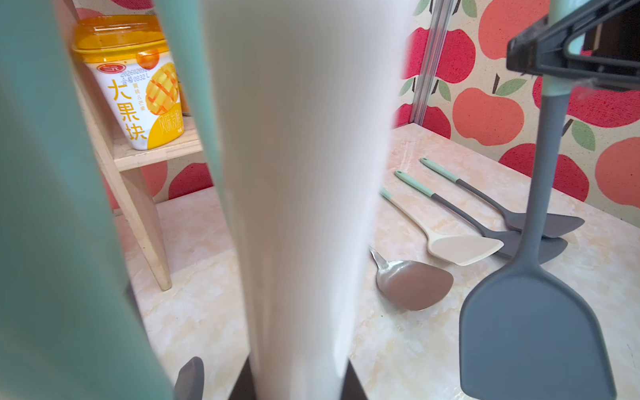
<question>Let me check the distance from the cream turner located at <457, 244> to point <410, 118>.</question>
<answer>22.4 inches</answer>
<question>Let me check the distance from point <132, 27> to the metal spoon located at <412, 282>.</question>
<answer>17.2 inches</answer>
<question>Let me check the distance from point <444, 129> to point <161, 100>.</question>
<answer>32.8 inches</answer>
<question>Let me check the distance from point <325, 338> to point <129, 207>.</question>
<answer>13.0 inches</answer>
